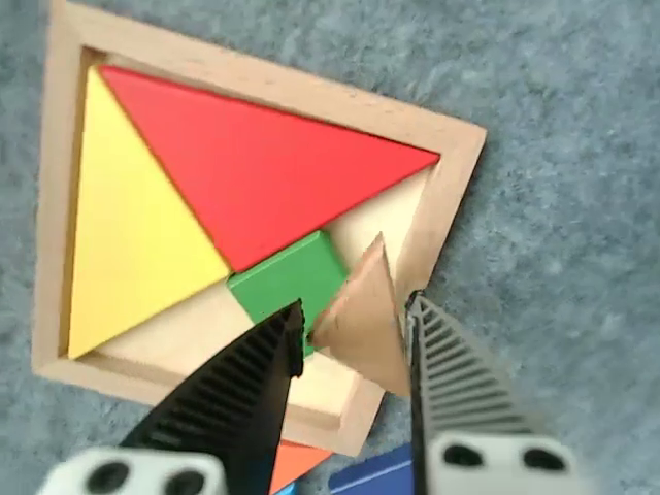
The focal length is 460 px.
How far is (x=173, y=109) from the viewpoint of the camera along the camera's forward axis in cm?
12.7

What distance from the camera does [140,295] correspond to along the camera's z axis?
0.15 meters

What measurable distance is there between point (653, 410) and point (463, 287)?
84 mm

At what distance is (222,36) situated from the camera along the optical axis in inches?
5.11

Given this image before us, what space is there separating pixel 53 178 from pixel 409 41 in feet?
0.36

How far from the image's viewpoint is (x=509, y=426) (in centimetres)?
7.9

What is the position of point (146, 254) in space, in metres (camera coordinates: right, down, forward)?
(-0.056, 0.002, 0.143)

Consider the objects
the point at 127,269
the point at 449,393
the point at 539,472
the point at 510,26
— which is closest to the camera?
the point at 539,472

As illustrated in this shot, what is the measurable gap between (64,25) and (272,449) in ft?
0.39

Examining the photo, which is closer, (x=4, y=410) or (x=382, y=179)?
(x=382, y=179)

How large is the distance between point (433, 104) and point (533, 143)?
0.03 m

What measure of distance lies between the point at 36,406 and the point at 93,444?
1.05 inches

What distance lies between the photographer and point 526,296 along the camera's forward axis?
15.0cm

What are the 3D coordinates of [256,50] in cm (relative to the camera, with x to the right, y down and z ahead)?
(-2.0, -5.5, 13.0)

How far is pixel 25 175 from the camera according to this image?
5.85 inches

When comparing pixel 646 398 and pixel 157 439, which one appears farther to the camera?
pixel 646 398

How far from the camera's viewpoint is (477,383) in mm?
91

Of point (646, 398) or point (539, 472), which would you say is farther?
point (646, 398)

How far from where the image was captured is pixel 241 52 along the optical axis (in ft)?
0.43

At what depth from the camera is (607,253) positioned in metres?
0.14

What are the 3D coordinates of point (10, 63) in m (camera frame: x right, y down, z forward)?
(-0.094, -0.055, 0.137)

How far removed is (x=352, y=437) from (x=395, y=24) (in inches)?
5.26

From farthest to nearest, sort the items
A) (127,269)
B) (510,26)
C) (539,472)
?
(127,269)
(510,26)
(539,472)
